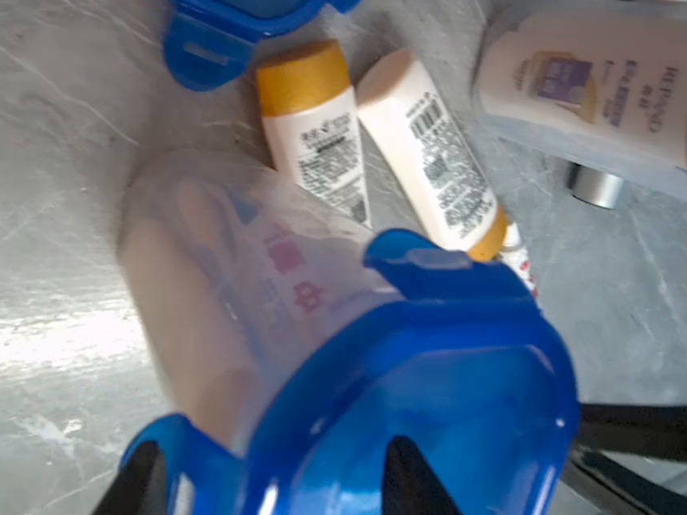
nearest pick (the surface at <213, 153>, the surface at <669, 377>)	the surface at <213, 153>
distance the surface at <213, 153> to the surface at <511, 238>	18cm
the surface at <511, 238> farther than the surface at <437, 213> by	5cm
